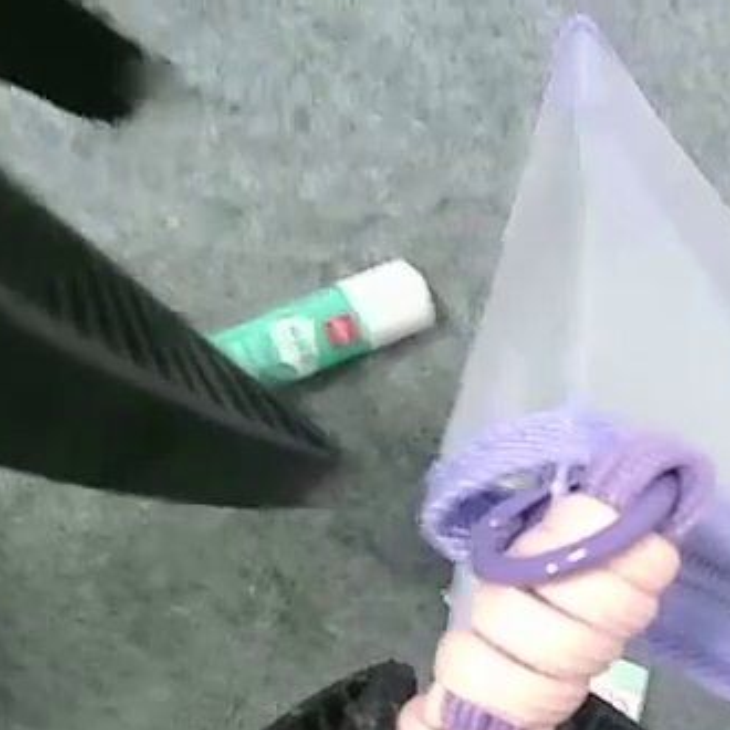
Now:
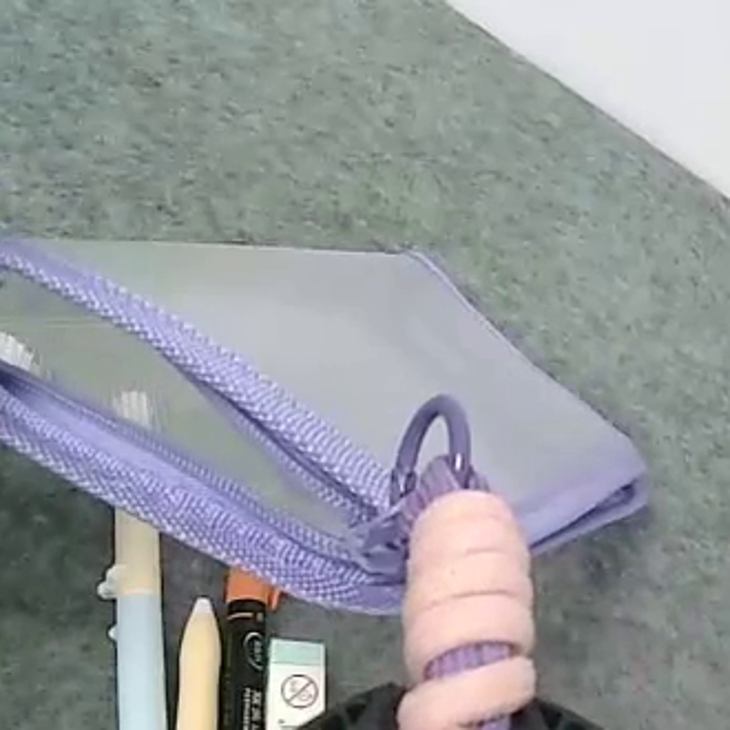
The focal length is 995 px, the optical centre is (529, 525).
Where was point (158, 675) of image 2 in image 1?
hidden
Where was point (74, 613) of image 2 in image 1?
[415, 567]
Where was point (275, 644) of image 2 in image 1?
hidden
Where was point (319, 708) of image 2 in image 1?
out of view
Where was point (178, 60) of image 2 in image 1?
out of view
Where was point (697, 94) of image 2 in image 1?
out of view
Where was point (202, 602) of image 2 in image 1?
hidden
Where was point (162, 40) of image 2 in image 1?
out of view
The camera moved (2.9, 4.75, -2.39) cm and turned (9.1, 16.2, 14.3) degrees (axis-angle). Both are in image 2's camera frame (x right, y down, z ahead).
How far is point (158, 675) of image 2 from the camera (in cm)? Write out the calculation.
Same point in image 1: hidden, so can't triangulate
Depth by eye: about 27.4 cm
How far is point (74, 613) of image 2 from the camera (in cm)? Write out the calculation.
Same point in image 1: (415, 567)
Lens distortion: small
Without the rotation = (415, 567) rotated by (-9.1, -16.2, -14.3) degrees = (145, 804)
Shift in y = 804 - 613 = 191 px
Pixels from centre = 804 - 525 = 279 px
Depth = (focal length * move down - pixels from centre * move ahead) / shift = (995 * 4.75 - 279 * (-2.39)) / 191 = (4726.25 - (-666.81)) / 191 = 5393.06 / 191 = 28.2 cm
